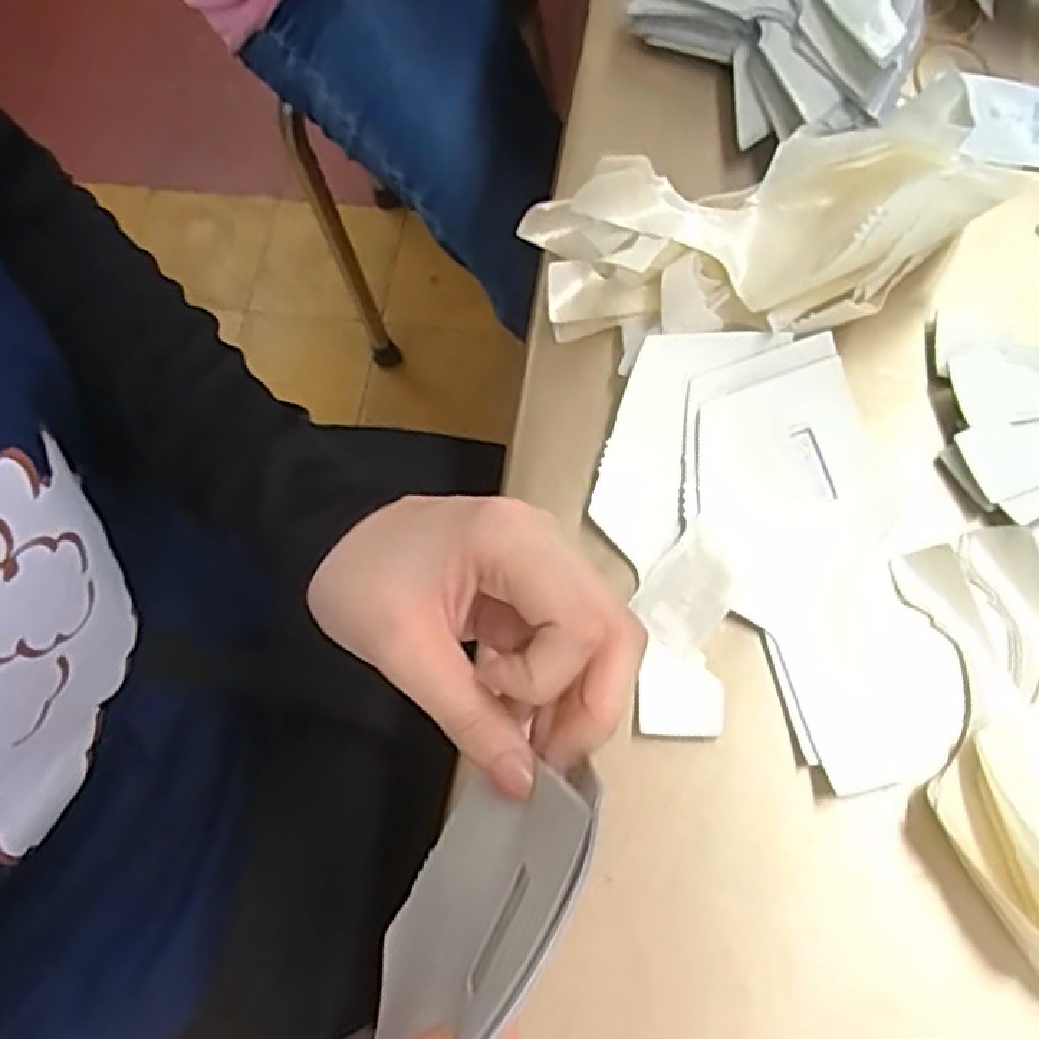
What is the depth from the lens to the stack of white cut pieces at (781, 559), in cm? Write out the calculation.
Edges: (720, 334), (834, 794)
Actual size across the line of sight ≈ 20.4 cm
Apparent size = sqrt((834 - 720)^2 + (794 - 334)^2) = 474 px
Focal length ≈ 870 px
Distance = focal length * actual size / apparent size = 870 * 20.4 / 474 = 37.4 cm
